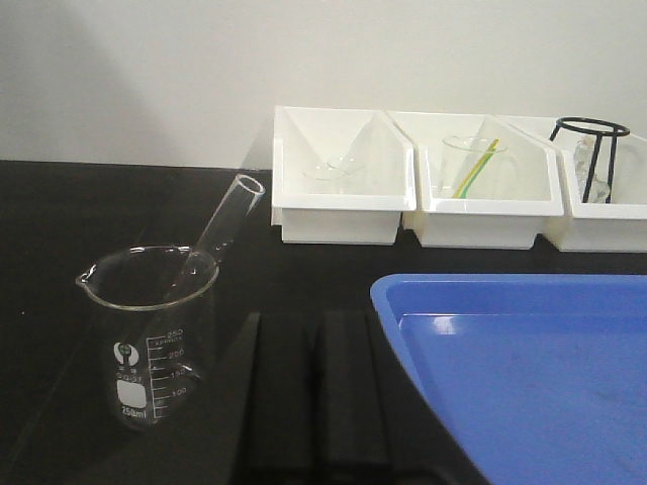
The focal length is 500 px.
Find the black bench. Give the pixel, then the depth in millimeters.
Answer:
(121,202), 648 millimeters

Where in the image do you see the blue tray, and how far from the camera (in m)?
(525,373), 0.384 m

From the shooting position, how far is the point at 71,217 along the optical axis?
60.0 cm

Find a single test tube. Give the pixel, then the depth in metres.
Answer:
(217, 233), 0.299 metres

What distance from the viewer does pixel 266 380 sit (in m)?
0.086

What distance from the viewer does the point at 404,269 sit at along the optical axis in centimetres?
52.3

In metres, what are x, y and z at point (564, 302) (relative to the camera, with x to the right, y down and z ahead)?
(0.226, 0.072, 0.452)

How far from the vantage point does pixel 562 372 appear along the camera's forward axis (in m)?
0.388

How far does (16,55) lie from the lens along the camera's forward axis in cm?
72.0

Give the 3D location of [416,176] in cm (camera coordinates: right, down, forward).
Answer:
(11.4, -5.1, 55.2)

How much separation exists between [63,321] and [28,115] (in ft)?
1.565

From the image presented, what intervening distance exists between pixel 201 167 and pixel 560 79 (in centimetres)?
57.4

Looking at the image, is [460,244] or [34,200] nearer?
[460,244]

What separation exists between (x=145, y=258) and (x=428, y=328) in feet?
0.788

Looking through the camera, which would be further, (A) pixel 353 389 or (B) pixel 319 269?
(B) pixel 319 269

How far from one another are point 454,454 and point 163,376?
260 mm

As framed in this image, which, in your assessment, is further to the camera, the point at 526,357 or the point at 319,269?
the point at 319,269

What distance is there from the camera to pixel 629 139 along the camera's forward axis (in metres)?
0.654

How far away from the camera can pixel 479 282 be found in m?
0.443

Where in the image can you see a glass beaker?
(153,344)

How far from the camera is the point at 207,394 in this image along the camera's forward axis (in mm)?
81
